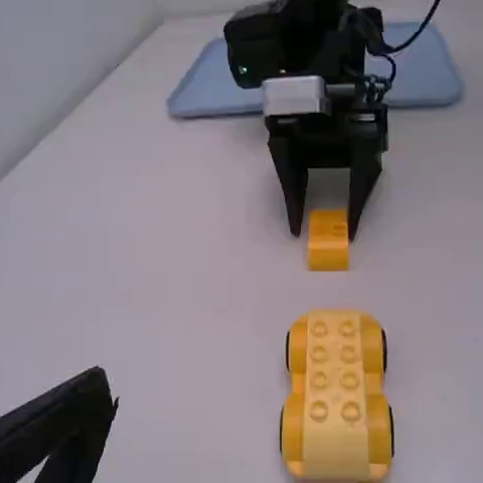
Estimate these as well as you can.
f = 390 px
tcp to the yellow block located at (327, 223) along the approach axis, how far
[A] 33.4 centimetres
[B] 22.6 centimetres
B
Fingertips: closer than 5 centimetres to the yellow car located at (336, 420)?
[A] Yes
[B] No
B
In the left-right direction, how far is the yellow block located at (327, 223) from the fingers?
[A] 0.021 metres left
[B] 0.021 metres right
B
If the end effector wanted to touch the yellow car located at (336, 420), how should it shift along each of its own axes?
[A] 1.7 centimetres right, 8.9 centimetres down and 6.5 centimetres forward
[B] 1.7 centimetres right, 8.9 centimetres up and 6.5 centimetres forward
A
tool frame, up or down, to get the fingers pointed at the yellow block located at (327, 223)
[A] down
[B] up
A
